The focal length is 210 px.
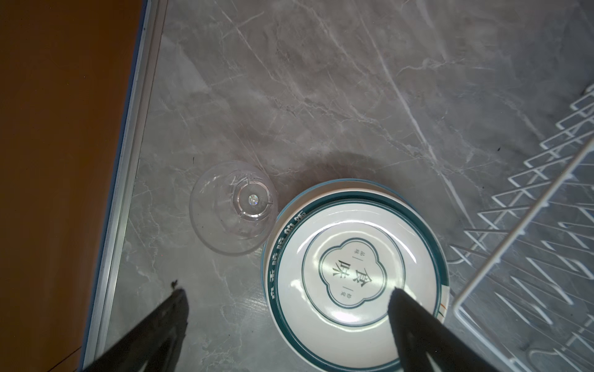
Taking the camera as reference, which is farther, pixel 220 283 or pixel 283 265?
pixel 220 283

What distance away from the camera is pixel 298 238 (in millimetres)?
238

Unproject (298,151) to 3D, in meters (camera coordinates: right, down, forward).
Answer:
(0.011, -0.038, 0.277)

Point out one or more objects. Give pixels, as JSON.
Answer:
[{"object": "inverted clear cup", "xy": [233, 208]}]

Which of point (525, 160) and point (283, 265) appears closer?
point (283, 265)

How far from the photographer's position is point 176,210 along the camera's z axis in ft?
0.955

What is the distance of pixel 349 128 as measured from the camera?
10.74 inches

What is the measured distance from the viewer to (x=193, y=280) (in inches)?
11.41

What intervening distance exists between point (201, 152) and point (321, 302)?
0.237 m

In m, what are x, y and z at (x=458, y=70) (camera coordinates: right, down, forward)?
(0.215, -0.132, 0.264)

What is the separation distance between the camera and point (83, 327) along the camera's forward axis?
0.315m

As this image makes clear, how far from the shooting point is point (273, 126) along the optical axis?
279 mm

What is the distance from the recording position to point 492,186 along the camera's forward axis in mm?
263

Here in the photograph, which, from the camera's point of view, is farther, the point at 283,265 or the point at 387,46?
the point at 387,46

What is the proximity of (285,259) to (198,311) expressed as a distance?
157mm

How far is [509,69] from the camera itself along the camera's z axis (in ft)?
0.854

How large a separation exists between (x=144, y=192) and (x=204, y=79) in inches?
6.72

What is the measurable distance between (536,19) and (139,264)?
601 millimetres
